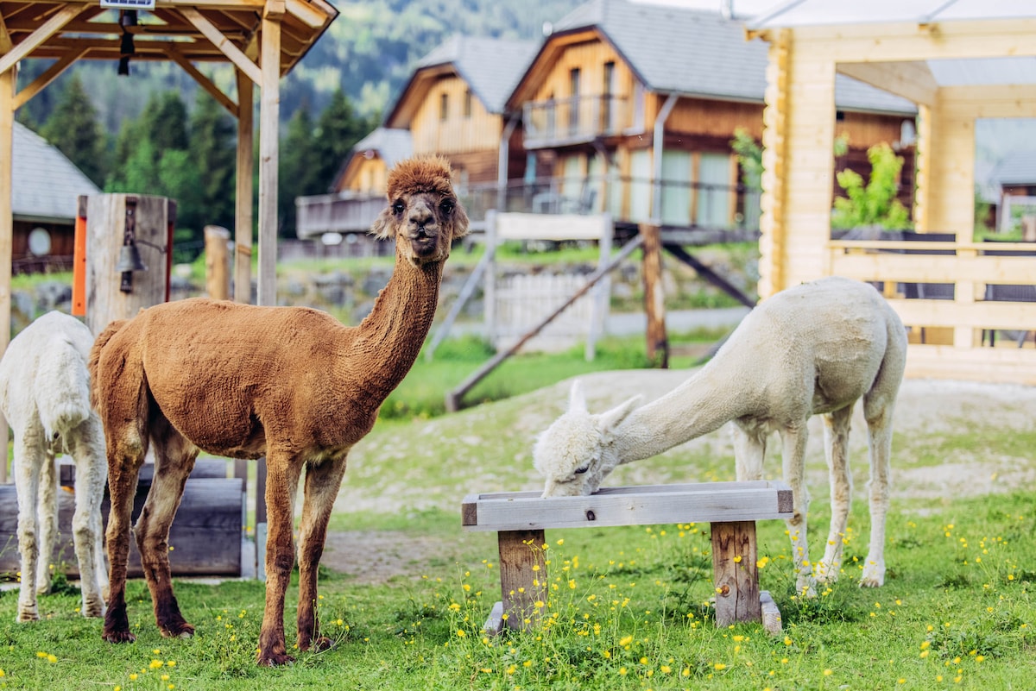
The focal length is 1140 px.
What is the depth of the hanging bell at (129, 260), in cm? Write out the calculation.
Edges: (115, 268), (146, 268)
Actual size ~ 22.6 cm
Size in pixels = 146 - 115 = 31 px
Depth = focal length * actual size / size in pixels = 1140 * 22.6 / 31 = 831.1 cm
